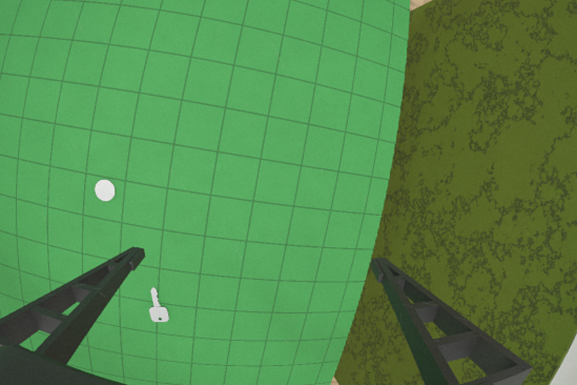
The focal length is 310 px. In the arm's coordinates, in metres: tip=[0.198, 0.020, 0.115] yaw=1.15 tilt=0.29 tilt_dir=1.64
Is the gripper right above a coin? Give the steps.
Coin: pixel (105, 189)
Where the gripper would land: (227, 196)
Error right in the image ≈ -0.113 m
Error up in the image ≈ 0.005 m
Image right, in the arm's axes = (cos(yaw), sin(yaw)) = (cos(1.15), sin(1.15)) = (0.408, 0.913)
Image up, in the arm's axes = (-sin(yaw), cos(yaw)) = (-0.913, 0.408)
Move = error right × image right + error up × image up = -0.113 × (0.408, 0.913) + 0.005 × (-0.913, 0.408) = (-0.051, -0.101) m
Target = tip + move = (0.198, 0.020) + (-0.051, -0.101) = (0.147, -0.081) m
Length of the move = √((-0.051)² + (-0.101)²) = 0.113 m
Lined up (within 0.02 m)? 0.113 ≥ 0.02, so no
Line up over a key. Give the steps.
Key: pixel (158, 308)
Where the gripper would land: (227, 196)
Error right in the image ≈ -0.072 m
Error up in the image ≈ -0.116 m
Image right, in the arm's axes = (cos(yaw), sin(yaw)) = (cos(1.15), sin(1.15)) = (0.408, 0.913)
Image up, in the arm's axes = (-sin(yaw), cos(yaw)) = (-0.913, 0.408)
Move = error right × image right + error up × image up = -0.072 × (0.408, 0.913) + (-0.116) × (-0.913, 0.408) = (0.077, -0.113) m
Target = tip + move = (0.198, 0.020) + (0.077, -0.113) = (0.275, -0.093) m
Length of the move = √(0.077² + (-0.113)²) = 0.137 m
Already lined up (within 0.02 m)? 0.137 ≥ 0.02, so no
